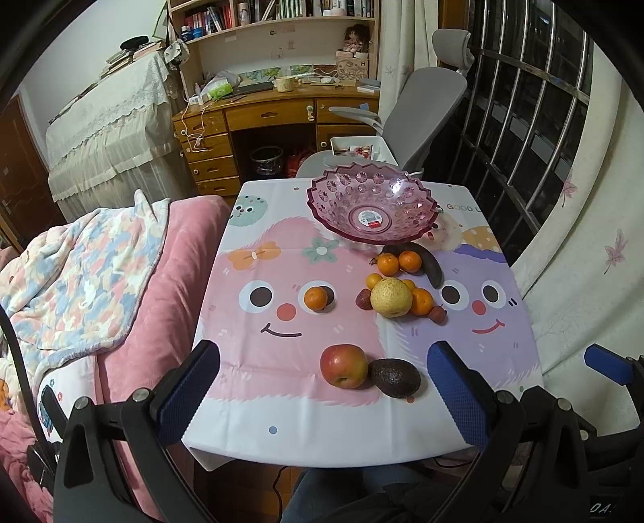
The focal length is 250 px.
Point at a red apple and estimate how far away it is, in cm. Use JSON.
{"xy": [343, 364], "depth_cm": 31.7}
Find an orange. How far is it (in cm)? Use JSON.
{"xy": [421, 298], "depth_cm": 39.1}
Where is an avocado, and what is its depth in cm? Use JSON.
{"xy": [394, 376], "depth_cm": 31.3}
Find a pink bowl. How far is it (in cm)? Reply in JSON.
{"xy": [367, 204], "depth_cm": 58.2}
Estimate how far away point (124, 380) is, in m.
0.454
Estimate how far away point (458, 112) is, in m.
0.755
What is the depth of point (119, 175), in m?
1.176
